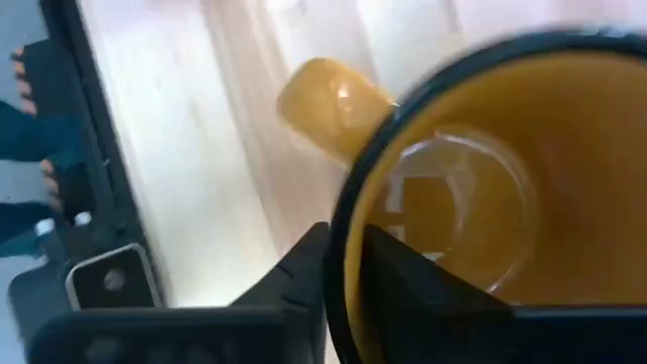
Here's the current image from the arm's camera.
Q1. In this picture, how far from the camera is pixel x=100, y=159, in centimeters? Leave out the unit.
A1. 17.0

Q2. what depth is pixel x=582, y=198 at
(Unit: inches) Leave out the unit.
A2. 4.2

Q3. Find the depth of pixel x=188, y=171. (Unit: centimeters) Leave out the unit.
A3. 17.0

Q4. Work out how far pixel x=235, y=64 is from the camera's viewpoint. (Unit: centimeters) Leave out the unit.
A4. 16.5

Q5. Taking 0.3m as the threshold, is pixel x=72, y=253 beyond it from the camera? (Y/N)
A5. N

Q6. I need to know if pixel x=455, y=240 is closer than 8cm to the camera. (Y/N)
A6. N

